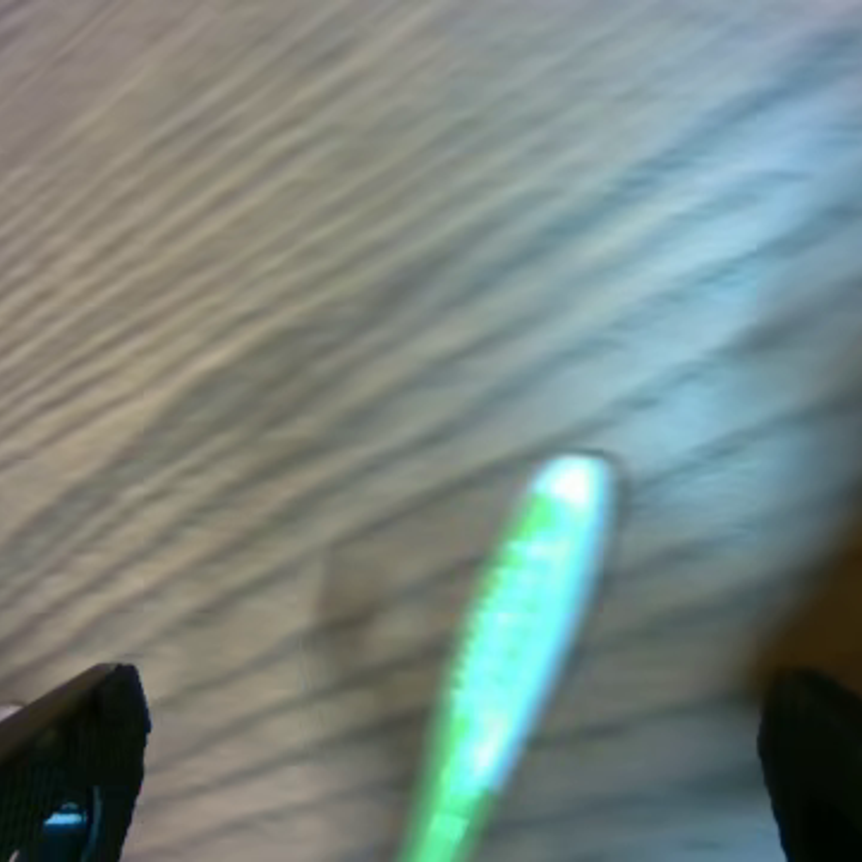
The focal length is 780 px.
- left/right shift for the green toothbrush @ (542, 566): 1.4 centimetres to the right
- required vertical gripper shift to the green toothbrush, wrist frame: 0.6 centimetres up
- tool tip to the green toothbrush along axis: 2.3 centimetres
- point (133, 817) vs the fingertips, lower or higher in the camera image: lower
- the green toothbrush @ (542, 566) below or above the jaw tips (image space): above
